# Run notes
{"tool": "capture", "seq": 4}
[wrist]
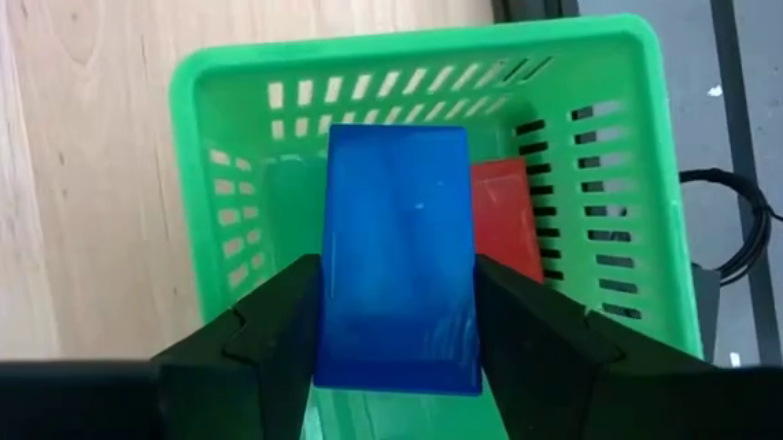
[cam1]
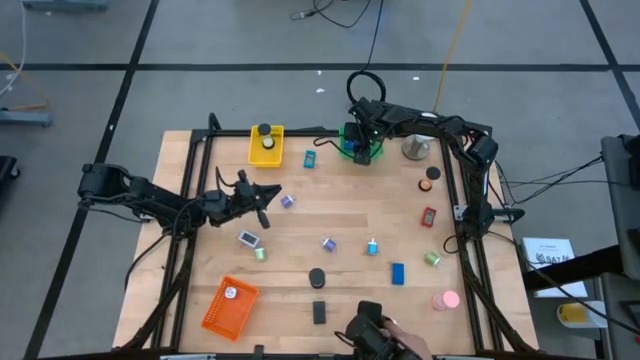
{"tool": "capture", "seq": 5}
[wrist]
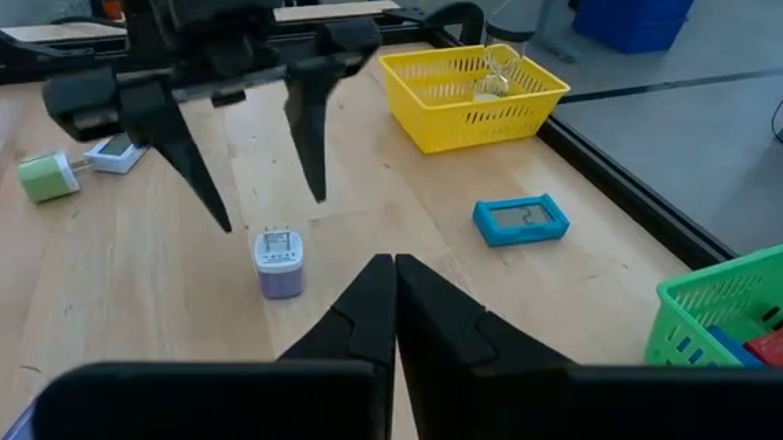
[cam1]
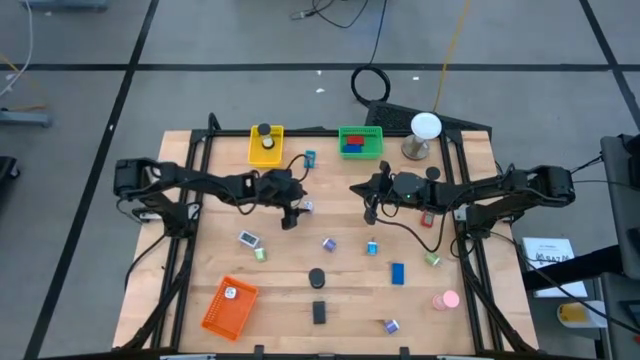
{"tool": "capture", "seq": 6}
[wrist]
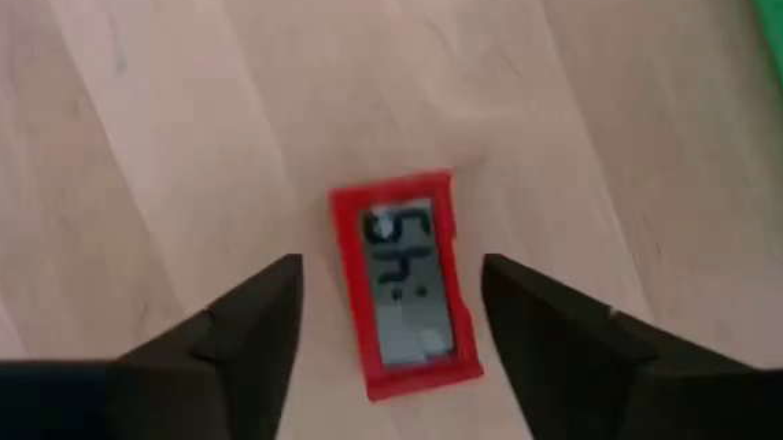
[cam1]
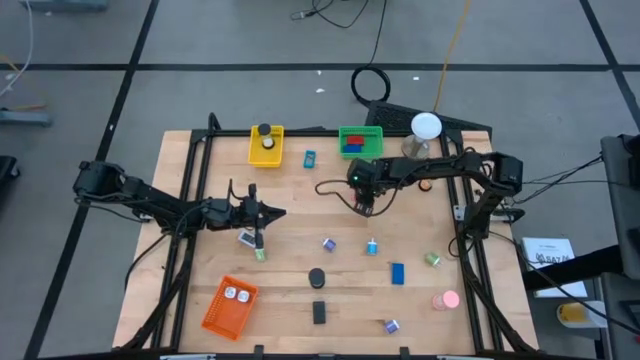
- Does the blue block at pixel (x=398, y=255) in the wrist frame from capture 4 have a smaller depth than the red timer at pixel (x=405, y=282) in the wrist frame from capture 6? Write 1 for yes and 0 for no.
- 1
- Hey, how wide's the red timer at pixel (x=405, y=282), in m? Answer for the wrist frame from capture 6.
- About 0.034 m
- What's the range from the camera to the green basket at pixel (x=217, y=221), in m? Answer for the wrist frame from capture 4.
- About 0.098 m
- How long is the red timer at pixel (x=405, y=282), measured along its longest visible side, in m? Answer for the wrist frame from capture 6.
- About 0.065 m
